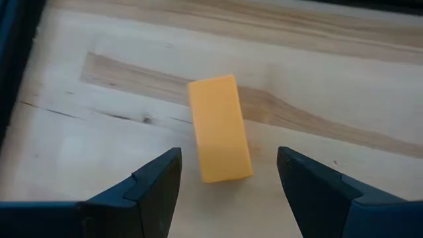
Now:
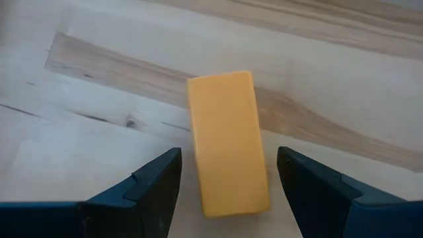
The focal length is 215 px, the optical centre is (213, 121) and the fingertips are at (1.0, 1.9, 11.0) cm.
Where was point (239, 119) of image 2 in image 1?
[227, 113]
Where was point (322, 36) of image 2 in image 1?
[297, 45]
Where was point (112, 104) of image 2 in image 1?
[132, 106]
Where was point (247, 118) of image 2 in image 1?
[233, 111]
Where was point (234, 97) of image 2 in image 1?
[223, 96]
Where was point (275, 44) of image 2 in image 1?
[258, 53]
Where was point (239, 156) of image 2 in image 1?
[228, 140]
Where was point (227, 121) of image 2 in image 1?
[218, 114]
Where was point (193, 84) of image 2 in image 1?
[192, 87]
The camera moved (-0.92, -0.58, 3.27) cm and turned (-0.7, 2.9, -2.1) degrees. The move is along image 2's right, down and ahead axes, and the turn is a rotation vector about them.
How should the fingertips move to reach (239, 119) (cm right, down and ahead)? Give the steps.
In image 1: (227, 113)
Lens distortion: small
Corrected for the turn = (227, 113) rotated by (0.7, -2.9, 2.1) degrees = (216, 111)
Parallax in x = 216 - 239 = -23 px
Pixels from centre = 216 - 213 = 3 px
Depth = (focal length * move right - pixels from centre * move ahead) / parallax = (215 * (-0.92) - 3 * 3.27) / (-23) = (-197.8 - 9.81) / (-23) = -207.61 / (-23) = 9.0 cm
Right of the camera = (x - centre x) * depth / focal length = (239 - 213) * 9.0 / 215 = 1.1 cm
Down from the camera = (y - centre y) * depth / focal length = (119 - 121) * 9.0 / 215 = -0.1 cm
Offset = (right, down, depth) - fingertips = (1.1, -0.1, 9.0) - (1.0, 1.9, 11.0) = (0.1, -2.0, -2.0) cm
Would closing now pinch that exact spot? no
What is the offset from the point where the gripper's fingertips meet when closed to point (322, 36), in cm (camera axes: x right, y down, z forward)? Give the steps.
In image 1: (297, 45)
Lens distortion: small
Corrected for the turn = (297, 45) rotated by (0.7, -2.9, 2.1) degrees = (288, 46)
Parallax in x = 288 - 322 = -34 px
Pixels from centre = 288 - 213 = 75 px
Depth = (focal length * move right - pixels from centre * move ahead) / parallax = (215 * (-0.92) - 75 * 3.27) / (-34) = (-197.8 - 245.25) / (-34) = -443.05 / (-34) = 13.0 cm
Right of the camera = (x - centre x) * depth / focal length = (322 - 213) * 13.0 / 215 = 6.6 cm
Down from the camera = (y - centre y) * depth / focal length = (36 - 121) * 13.0 / 215 = -5.1 cm
Offset = (right, down, depth) - fingertips = (6.6, -5.1, 13.0) - (1.0, 1.9, 11.0) = (5.6, -7.0, 2.0) cm
Would closing now pinch that exact spot? no
